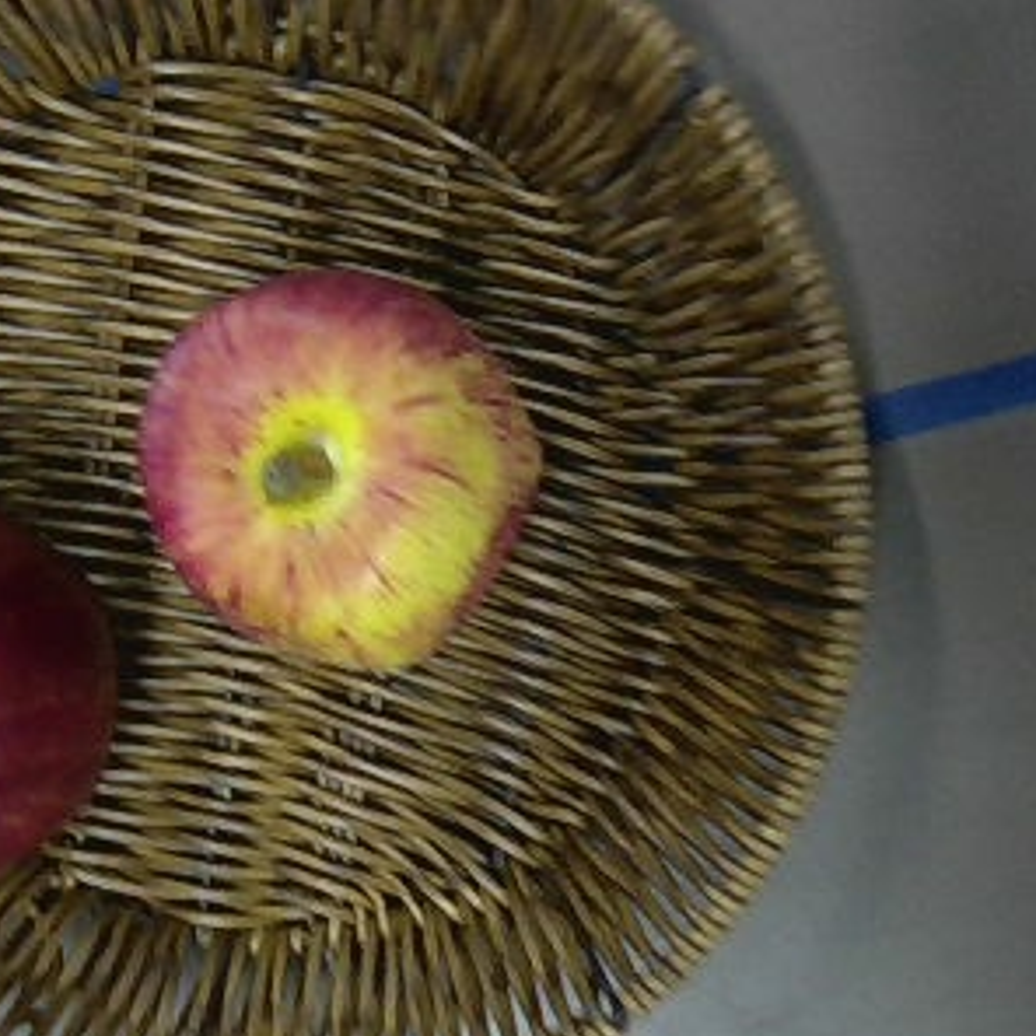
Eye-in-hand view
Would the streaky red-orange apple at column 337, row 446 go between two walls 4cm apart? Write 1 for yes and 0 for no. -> 0
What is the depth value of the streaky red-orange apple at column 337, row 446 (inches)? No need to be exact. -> 11in or so.
